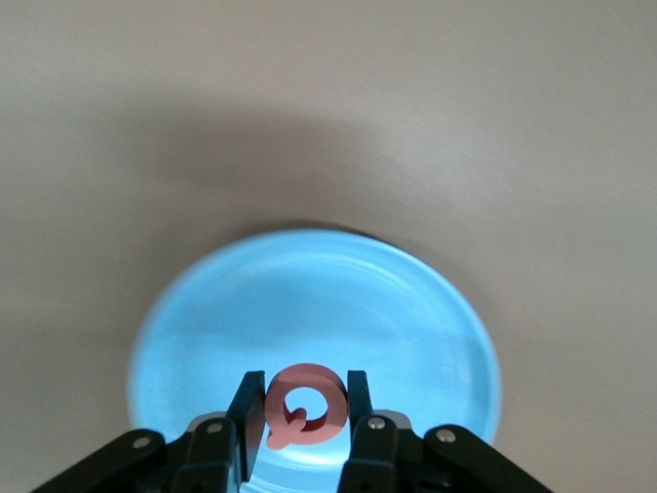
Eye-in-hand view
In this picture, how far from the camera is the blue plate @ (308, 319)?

About 22.1 centimeters.

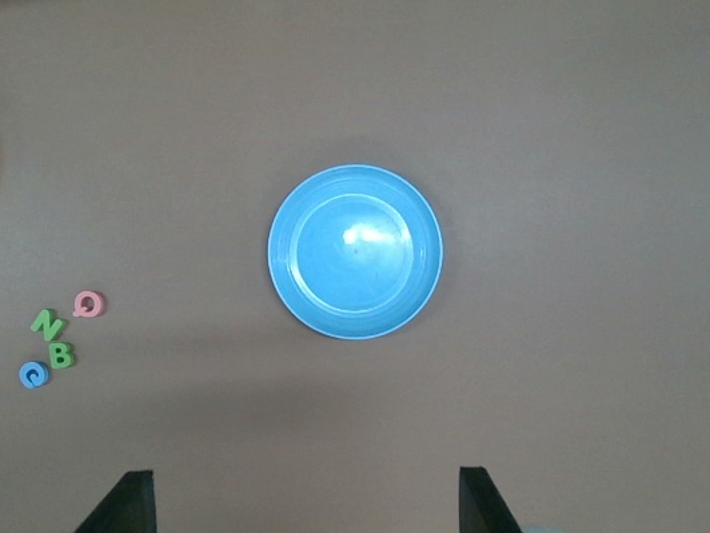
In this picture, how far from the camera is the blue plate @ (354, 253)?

About 60.3 centimeters.

